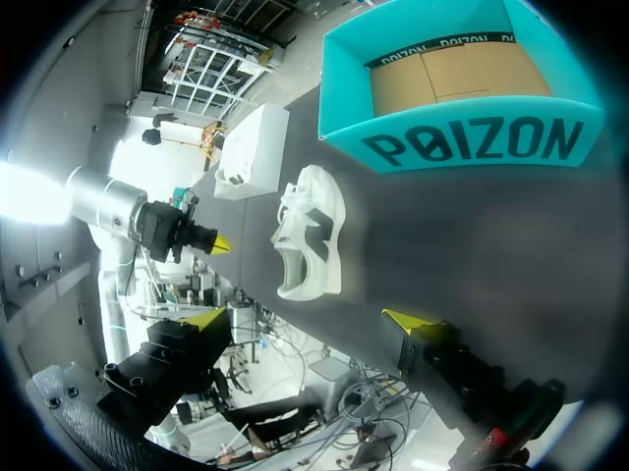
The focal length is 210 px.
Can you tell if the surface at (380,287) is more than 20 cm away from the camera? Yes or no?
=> Yes
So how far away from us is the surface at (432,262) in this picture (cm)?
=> 27.9 cm or so.
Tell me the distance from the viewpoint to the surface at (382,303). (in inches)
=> Roughly 13.4 in from the viewpoint.
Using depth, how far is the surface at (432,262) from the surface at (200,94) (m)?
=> Straight line: 5.642 m.
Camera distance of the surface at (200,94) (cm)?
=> The surface at (200,94) sits about 365.2 cm away.
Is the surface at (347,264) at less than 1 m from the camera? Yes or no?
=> Yes
